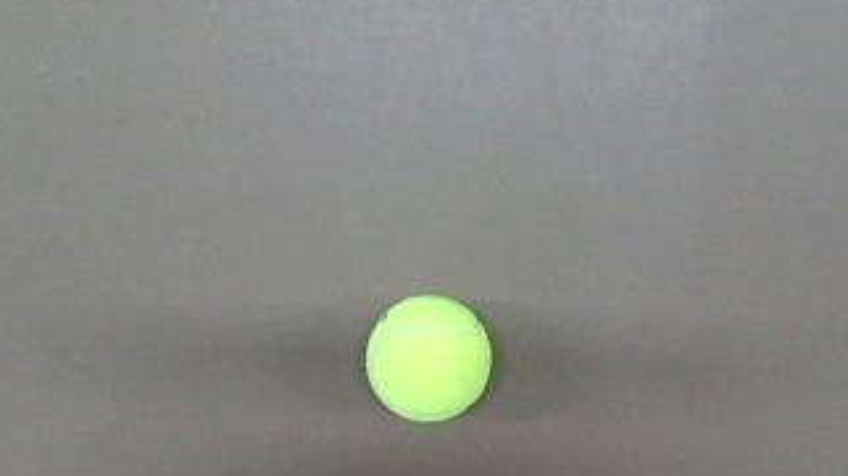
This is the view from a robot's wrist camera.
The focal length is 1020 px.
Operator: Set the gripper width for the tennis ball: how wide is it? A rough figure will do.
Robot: approx. 6 cm
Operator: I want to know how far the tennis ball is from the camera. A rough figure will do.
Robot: approx. 46 cm
